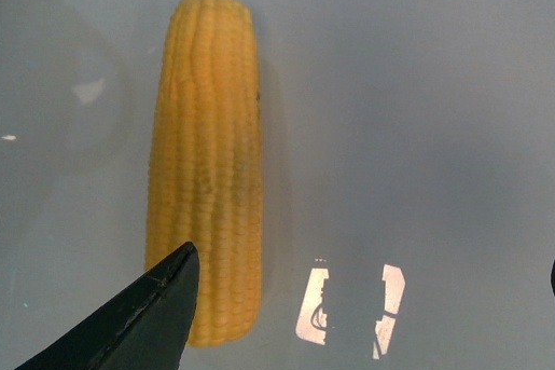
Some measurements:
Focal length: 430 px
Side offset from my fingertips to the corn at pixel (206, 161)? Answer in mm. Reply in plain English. Relative to the jaws, the side-to-side position of the corn at pixel (206, 161) is 63 millimetres to the left.
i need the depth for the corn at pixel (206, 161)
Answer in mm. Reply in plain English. The z-distance from the camera to the corn at pixel (206, 161) is 176 millimetres.
